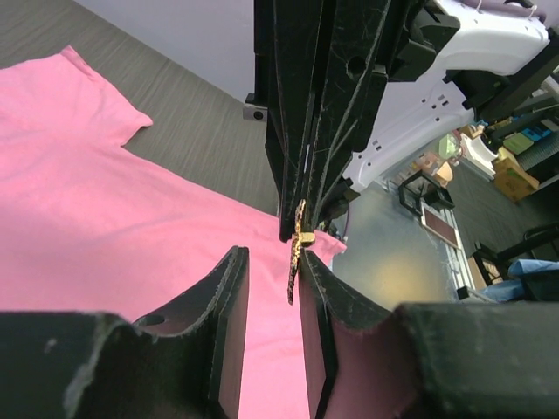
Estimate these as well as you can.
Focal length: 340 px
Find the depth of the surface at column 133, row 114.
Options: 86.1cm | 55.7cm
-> 55.7cm
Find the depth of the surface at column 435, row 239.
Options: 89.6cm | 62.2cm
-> 89.6cm
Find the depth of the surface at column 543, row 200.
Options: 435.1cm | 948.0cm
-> 435.1cm
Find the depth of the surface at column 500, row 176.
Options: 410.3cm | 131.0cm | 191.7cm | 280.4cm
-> 410.3cm
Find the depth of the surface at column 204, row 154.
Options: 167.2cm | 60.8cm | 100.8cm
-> 60.8cm
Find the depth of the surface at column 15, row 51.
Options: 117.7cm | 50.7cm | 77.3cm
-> 50.7cm
